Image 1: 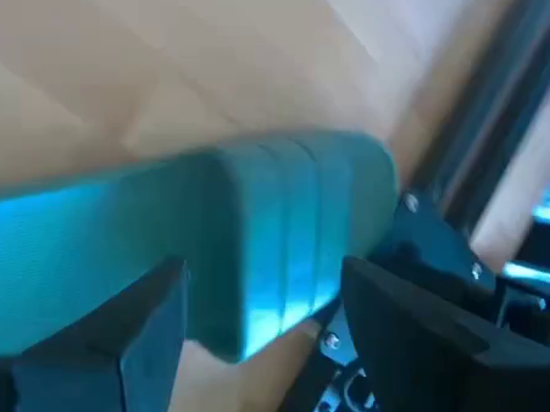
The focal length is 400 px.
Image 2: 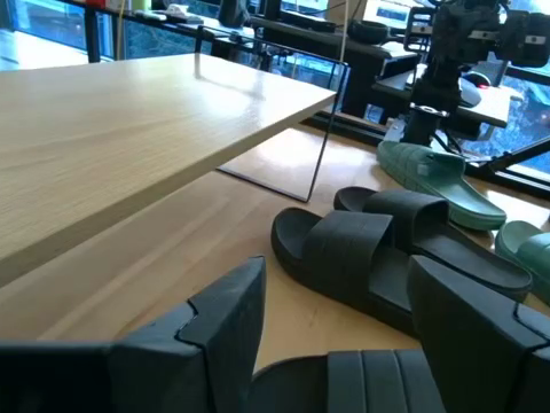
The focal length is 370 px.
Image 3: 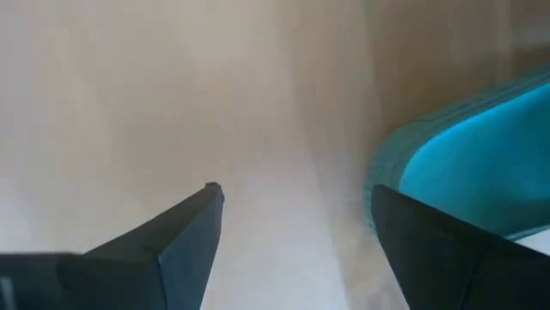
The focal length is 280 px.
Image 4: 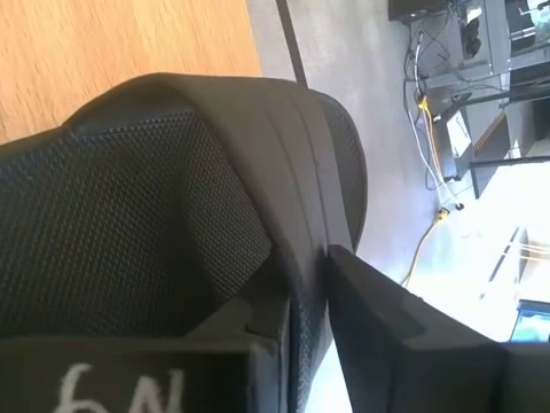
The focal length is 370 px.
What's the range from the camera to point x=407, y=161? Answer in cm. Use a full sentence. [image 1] From where the picture was taken, point x=407, y=161 is about 31.6 cm away.
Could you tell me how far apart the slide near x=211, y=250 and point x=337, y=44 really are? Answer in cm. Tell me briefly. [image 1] Straight-line distance, the slide near x=211, y=250 to point x=337, y=44: 16.1 cm.
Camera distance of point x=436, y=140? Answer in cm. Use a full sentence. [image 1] In camera coordinates, point x=436, y=140 has a depth of 32.6 cm.
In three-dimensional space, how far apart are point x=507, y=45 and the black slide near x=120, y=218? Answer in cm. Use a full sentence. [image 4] Measured in 3D, the distance from point x=507, y=45 to the black slide near x=120, y=218 is 291.4 cm.
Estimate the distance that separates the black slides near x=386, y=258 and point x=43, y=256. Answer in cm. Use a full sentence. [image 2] The distance from the black slides near x=386, y=258 to point x=43, y=256 is 31.3 cm.
